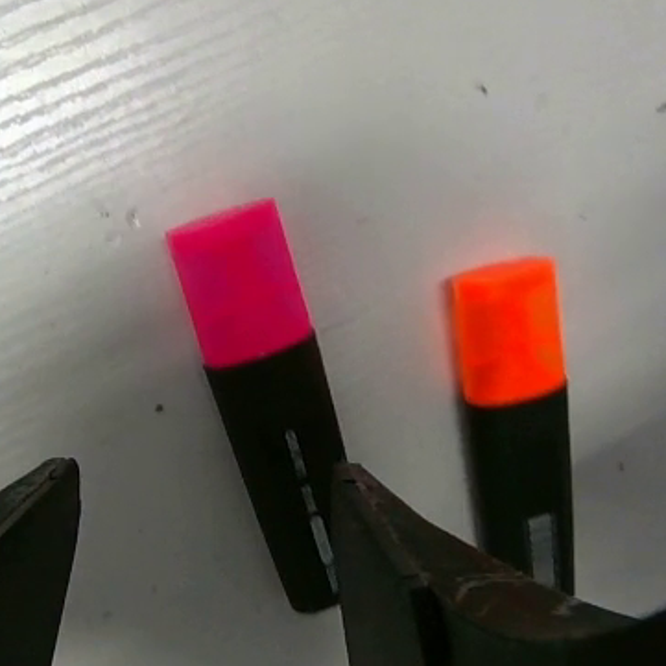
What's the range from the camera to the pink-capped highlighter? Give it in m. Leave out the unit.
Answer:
0.160
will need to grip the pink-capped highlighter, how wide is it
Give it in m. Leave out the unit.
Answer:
0.027
